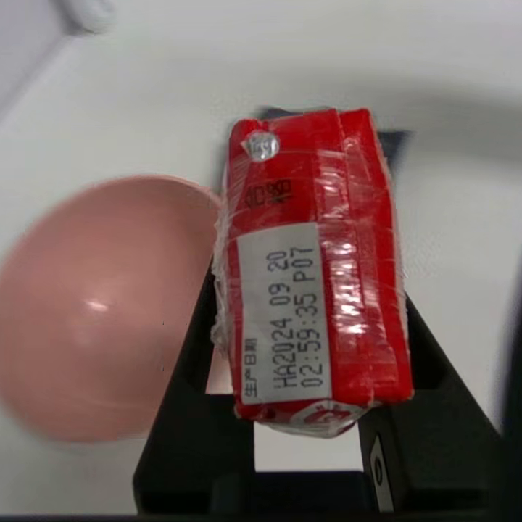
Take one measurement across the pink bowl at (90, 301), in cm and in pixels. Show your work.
Actual size ≈ 14.7 cm
Opposite edges: (45, 435), (134, 177)
Size in pixels = √((134 - 45)² + (435 - 177)²) = 273 px
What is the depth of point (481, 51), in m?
0.363
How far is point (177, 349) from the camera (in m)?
0.290
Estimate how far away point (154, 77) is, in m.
0.437
